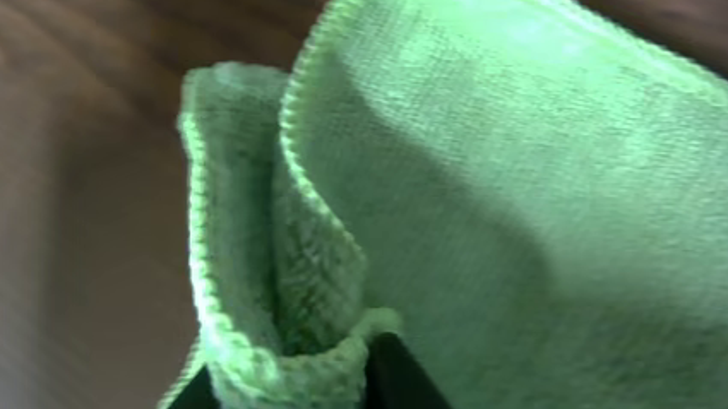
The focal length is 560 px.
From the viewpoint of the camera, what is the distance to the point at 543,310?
129 millimetres

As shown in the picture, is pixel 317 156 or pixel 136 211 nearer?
pixel 317 156

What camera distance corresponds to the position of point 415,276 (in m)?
0.14

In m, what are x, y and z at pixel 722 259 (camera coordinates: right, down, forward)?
(0.073, 0.011, 0.122)

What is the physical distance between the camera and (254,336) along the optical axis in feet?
0.27

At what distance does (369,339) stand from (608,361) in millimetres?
61

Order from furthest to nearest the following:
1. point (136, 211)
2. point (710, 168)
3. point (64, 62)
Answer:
1. point (64, 62)
2. point (136, 211)
3. point (710, 168)

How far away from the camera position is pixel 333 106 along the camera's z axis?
14.5 cm

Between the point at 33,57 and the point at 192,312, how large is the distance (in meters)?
0.12

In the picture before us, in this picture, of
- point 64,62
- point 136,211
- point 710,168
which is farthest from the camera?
point 64,62

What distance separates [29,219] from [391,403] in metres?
0.16

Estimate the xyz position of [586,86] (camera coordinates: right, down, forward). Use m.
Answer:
(0.052, -0.028, 0.135)

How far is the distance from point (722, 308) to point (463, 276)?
2.01 inches

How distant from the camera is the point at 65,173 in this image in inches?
7.21

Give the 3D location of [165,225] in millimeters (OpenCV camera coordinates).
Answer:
(-62, 6, 169)

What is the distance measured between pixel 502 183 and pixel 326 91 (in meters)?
0.05

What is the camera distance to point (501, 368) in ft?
0.42

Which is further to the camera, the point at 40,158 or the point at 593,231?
the point at 40,158

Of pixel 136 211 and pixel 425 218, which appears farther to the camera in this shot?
pixel 136 211

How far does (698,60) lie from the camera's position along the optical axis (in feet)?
0.46

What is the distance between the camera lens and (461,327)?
13.2cm

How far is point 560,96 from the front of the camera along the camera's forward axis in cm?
13.6

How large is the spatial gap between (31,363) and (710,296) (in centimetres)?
18.8
